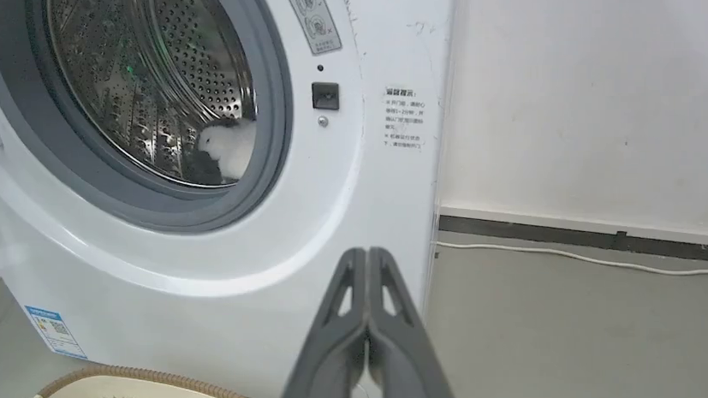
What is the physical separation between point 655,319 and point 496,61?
562mm

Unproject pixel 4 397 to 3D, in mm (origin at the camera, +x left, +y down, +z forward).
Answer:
(571, 323, 640)

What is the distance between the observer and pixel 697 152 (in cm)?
77.1

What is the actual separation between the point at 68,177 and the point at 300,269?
29.6 cm

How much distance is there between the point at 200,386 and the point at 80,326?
25.7cm

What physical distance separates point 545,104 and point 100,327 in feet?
2.790

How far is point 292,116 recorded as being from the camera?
1.242 ft

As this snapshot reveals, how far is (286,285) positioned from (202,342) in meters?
0.192

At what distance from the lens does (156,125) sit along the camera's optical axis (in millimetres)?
631

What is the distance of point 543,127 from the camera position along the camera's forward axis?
0.827 meters

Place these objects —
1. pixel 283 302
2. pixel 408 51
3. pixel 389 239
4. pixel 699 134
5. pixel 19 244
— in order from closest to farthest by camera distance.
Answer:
1. pixel 408 51
2. pixel 389 239
3. pixel 283 302
4. pixel 19 244
5. pixel 699 134

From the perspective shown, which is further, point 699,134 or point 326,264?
point 699,134

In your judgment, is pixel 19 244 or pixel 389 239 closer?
pixel 389 239

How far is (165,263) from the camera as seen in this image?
51.1 cm

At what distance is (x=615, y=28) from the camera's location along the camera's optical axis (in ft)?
2.359

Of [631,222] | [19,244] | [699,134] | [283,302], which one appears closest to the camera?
[283,302]

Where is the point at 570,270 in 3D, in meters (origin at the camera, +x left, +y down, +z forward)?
(-0.455, 0.150, 0.856)

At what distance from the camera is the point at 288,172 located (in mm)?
402

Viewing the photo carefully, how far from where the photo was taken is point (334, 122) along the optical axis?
0.364 m

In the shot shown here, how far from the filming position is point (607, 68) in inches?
29.53

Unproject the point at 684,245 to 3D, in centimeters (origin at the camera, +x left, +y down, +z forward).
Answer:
(-69.1, 9.5, 84.5)

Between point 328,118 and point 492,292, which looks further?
point 492,292

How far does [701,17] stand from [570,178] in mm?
333
